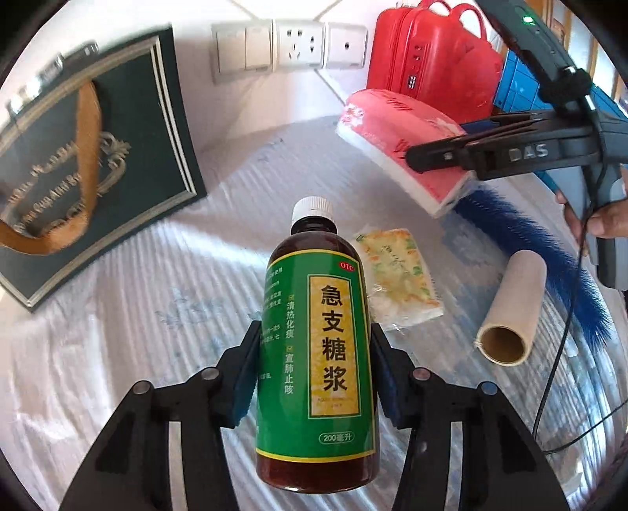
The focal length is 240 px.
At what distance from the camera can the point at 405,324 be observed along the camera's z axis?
0.489 ft

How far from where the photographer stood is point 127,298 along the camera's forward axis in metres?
0.150

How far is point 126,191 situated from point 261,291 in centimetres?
15.0

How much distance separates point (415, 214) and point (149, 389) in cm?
23.5

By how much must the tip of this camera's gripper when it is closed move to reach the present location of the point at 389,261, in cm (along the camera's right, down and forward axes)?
(5.3, -3.7, 2.9)

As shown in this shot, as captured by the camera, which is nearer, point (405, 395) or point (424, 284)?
point (405, 395)

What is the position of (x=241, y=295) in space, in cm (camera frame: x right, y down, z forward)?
(-4.8, 2.0, 15.8)

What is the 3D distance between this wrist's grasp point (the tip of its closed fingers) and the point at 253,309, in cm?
4.5

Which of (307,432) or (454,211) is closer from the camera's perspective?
(307,432)

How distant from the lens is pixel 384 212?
0.695ft

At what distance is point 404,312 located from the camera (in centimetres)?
15.0

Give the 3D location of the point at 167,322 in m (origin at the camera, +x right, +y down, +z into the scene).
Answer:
(-0.101, 0.039, 0.143)

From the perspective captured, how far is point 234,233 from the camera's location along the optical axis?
0.626ft

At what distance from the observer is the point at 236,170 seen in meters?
0.247

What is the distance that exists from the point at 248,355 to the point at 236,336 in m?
0.061

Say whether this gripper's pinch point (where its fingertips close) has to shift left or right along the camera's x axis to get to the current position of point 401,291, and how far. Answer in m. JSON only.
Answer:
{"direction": "right", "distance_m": 0.058}

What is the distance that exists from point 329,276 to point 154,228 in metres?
0.190

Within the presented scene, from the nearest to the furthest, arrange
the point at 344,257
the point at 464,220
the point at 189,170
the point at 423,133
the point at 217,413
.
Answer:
the point at 217,413 → the point at 344,257 → the point at 423,133 → the point at 189,170 → the point at 464,220

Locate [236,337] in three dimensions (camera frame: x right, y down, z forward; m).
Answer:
(-0.048, 0.045, 0.141)

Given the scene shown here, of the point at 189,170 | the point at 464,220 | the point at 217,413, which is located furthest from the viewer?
the point at 464,220

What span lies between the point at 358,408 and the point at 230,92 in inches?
13.46

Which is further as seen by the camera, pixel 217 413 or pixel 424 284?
pixel 424 284

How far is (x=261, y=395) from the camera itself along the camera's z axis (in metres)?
0.081

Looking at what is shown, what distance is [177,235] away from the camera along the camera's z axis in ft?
0.620

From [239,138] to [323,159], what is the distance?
5.29 inches

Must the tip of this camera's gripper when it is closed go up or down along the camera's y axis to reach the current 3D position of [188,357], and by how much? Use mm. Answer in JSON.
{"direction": "down", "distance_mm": 24}

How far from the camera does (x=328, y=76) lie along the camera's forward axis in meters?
0.291
